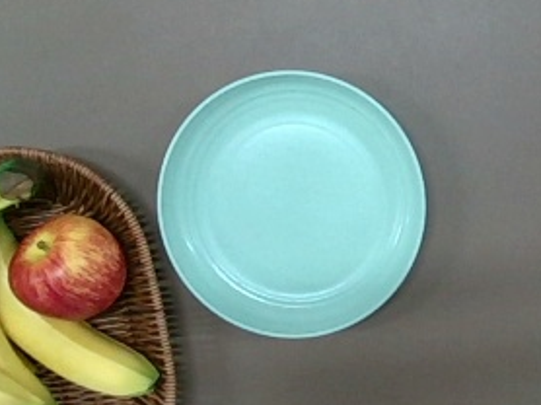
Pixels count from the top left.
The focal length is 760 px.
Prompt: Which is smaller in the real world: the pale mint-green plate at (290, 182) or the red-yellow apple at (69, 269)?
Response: the red-yellow apple

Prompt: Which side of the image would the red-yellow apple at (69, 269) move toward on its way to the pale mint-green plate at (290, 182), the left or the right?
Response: right

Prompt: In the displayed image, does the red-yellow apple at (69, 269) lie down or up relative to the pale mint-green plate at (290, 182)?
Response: down

